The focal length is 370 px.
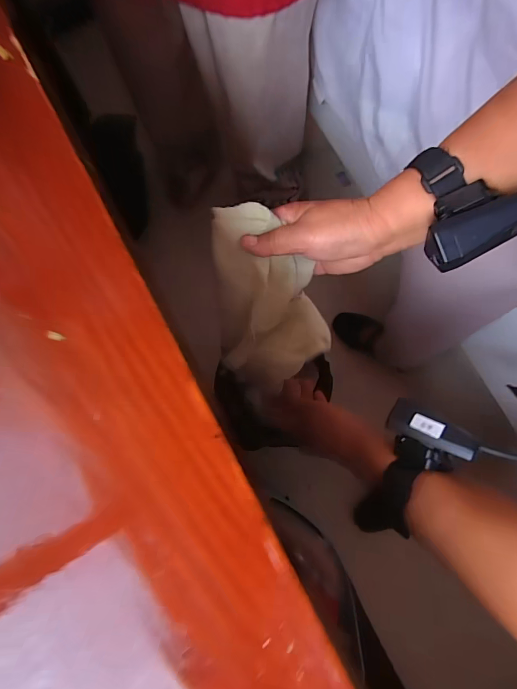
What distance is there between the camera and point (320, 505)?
949 millimetres

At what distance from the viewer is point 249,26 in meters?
0.54

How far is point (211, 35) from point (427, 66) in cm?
32.9

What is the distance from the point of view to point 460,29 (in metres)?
0.56

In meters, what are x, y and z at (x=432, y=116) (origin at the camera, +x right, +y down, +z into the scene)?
(0.255, -0.334, 0.540)

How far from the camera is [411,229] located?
0.29m

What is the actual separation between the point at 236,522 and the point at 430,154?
295 mm

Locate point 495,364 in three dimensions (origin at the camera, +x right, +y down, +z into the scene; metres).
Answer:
(0.430, 0.036, 0.667)

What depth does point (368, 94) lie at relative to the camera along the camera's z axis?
25.26 inches

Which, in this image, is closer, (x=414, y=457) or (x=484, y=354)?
(x=414, y=457)

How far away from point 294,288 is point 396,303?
1.462 feet

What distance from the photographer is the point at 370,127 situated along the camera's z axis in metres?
0.67

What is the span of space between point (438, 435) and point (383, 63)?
0.62 m

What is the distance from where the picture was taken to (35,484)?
2.446 ft

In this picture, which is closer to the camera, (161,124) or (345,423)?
(345,423)

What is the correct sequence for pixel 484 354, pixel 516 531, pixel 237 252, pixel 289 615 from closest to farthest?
pixel 289 615 → pixel 516 531 → pixel 237 252 → pixel 484 354

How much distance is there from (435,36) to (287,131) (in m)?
0.28

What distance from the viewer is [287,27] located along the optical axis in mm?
557

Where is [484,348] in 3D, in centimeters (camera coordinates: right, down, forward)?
(41.3, 0.8, 67.5)

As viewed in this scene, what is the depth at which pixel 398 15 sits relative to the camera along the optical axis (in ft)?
1.89

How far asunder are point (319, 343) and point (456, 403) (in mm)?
494

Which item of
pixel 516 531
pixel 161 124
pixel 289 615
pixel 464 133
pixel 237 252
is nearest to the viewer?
pixel 289 615
